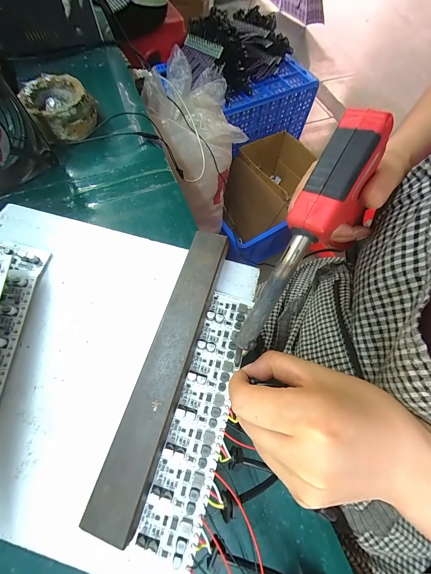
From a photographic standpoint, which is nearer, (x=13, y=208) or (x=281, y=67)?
(x=13, y=208)

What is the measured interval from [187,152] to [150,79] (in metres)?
0.154

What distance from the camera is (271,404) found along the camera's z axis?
12.2cm

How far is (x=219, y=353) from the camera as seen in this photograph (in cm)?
18.6

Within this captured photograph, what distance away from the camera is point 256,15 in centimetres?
85.6

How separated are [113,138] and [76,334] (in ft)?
0.860

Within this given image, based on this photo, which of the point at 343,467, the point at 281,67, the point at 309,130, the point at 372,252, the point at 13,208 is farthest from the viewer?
the point at 309,130

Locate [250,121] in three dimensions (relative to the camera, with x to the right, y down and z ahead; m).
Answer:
(0.136, -0.646, 0.931)

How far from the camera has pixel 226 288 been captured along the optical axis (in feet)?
0.685

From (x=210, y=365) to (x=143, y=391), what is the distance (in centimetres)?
5.0

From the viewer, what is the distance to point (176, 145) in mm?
559

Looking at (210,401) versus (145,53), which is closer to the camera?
(210,401)

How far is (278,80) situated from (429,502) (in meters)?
1.255

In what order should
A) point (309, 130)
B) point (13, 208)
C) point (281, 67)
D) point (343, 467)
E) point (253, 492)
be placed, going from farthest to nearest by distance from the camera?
point (309, 130)
point (281, 67)
point (13, 208)
point (253, 492)
point (343, 467)

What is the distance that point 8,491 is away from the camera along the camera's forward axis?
0.150 meters

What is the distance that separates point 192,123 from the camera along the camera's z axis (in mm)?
627

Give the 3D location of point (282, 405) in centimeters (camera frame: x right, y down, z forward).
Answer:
(3.3, 5.9, 11.8)

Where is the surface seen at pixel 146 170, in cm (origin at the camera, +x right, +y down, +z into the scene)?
(-8.8, -14.7, 30.3)

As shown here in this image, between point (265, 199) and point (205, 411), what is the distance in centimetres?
92.4

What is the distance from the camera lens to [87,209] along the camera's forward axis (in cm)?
27.8

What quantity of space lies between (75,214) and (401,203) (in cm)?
31.6

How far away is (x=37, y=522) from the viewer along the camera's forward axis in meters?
0.144

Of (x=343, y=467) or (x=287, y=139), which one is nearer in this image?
(x=343, y=467)
